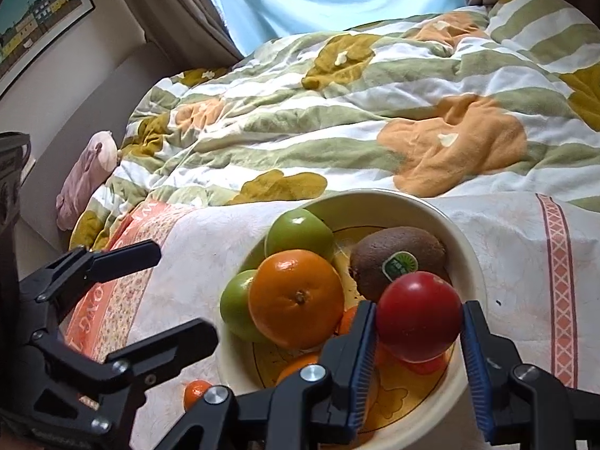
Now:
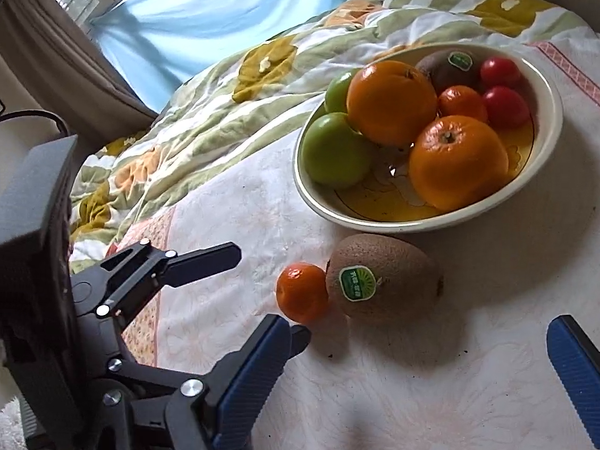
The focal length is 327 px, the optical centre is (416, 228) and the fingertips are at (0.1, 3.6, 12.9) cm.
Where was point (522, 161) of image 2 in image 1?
[398, 413]
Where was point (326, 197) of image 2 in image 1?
[240, 348]
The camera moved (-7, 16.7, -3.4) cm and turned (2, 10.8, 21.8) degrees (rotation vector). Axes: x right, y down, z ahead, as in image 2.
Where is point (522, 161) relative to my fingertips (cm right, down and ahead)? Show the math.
In image 1: (398, 413)
Lens distortion: too large to triangulate
Depth ≈ 20.7 cm
Right of the camera ≈ 7.0 cm
Down from the camera ≈ -4.5 cm
Offset = (right, down, depth) - fingertips = (7.0, -4.5, 20.7) - (0.1, 3.6, 12.9) = (6.9, -8.1, 7.8) cm
Between the fingers? no
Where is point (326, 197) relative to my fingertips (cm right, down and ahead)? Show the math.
In image 1: (240, 348)
Lens distortion: too large to triangulate
Depth ≈ 22.2 cm
Right of the camera ≈ -6.3 cm
Down from the camera ≈ -2.2 cm
Offset = (right, down, depth) - fingertips = (-6.3, -2.2, 22.2) - (0.1, 3.6, 12.9) = (-6.4, -5.8, 9.3) cm
Between the fingers? no
